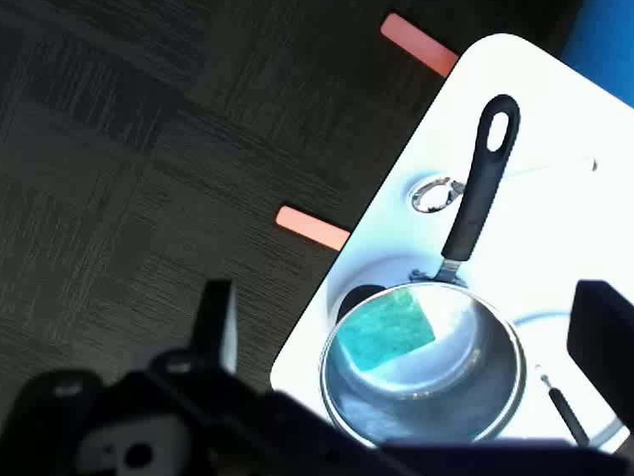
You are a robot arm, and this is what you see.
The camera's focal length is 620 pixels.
> Would the sponge go between two walls 20 centimetres apart? Yes or no?
Yes.
> How far apart are the pot at column 475, row 396 and the sponge at column 387, row 331 in real space, point to point?
Around 10.0 centimetres.
